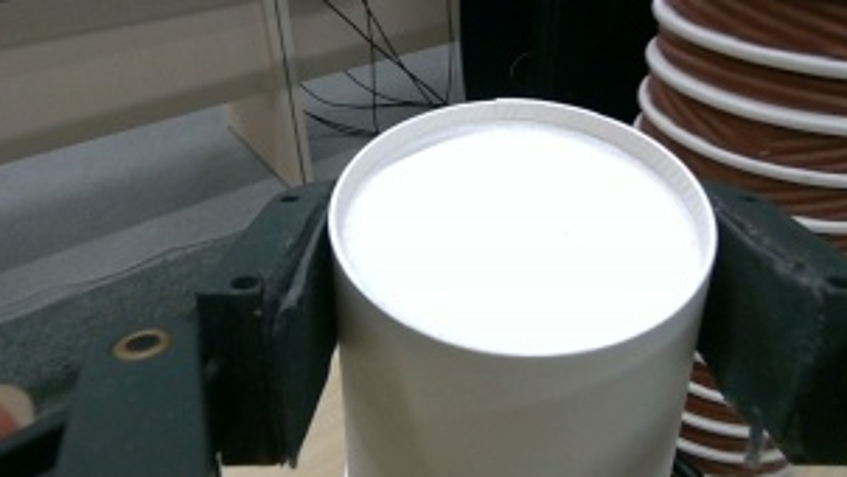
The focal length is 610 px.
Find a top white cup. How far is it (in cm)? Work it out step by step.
Location: (520, 265)
Edge pixels: (340, 307), (702, 307)
Span in the image = 702 - 340 = 362 px
Physical span: about 4.8 cm
Depth = focal length * physical span / span in the image = 610 * 4.8 / 362 = 8.1 cm
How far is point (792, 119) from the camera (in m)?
0.15
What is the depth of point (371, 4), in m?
1.53
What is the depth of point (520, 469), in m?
0.08
